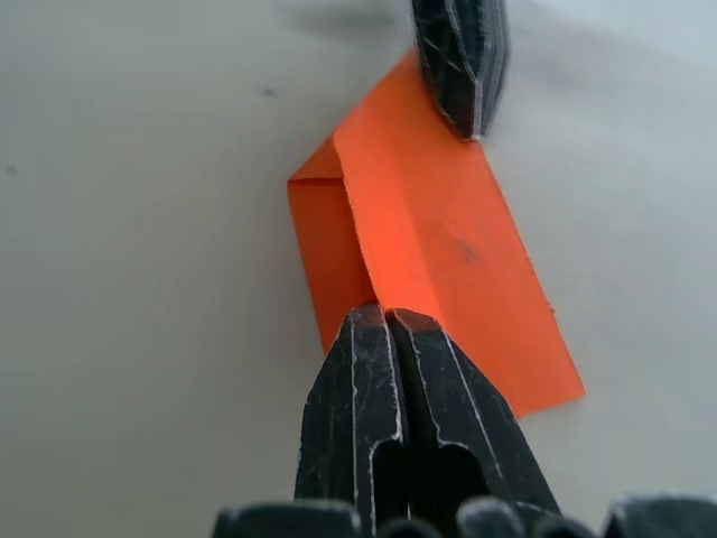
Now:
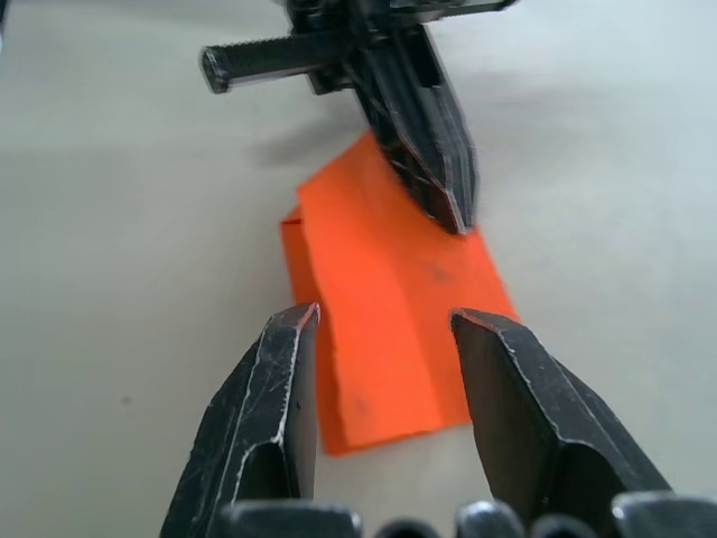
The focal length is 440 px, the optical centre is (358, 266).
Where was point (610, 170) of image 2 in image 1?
[580, 114]
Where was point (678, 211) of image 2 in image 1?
[637, 170]
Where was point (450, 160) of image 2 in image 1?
moved
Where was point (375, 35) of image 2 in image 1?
out of view
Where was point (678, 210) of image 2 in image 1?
[637, 170]
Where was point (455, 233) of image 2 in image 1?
moved
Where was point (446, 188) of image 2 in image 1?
moved
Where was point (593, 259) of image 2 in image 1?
[537, 184]
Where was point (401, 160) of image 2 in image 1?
moved
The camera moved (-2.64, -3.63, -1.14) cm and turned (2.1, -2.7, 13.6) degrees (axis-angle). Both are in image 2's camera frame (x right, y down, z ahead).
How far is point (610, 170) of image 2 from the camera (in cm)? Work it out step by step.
Match in image 1: (580, 114)
Lens distortion: small
With the camera's turn undone = (580, 114) rotated by (-2.1, 2.7, -13.6) degrees = (562, 78)
Shift in y = 78 - 170 = -92 px
Pixels from centre = 78 - 266 = -188 px
Depth = (focal length · move down - pixels from centre · move ahead) / shift = (440 · (-3.63) - (-188) · (-1.14)) / (-92) = (-1597.2 - 214.32) / (-92) = -1811.52 / (-92) = 19.7 cm
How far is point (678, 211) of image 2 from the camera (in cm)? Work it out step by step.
Match in image 1: (637, 170)
Lens distortion: small
With the camera's turn undone = (637, 170) rotated by (-2.1, 2.7, -13.6) degrees = (634, 118)
Shift in y = 118 - 211 = -93 px
Pixels from centre = 118 - 266 = -148 px
Depth = (focal length · move down - pixels from centre · move ahead) / shift = (440 · (-3.63) - (-148) · (-1.14)) / (-93) = (-1597.2 - 168.72) / (-93) = -1765.92 / (-93) = 19.0 cm
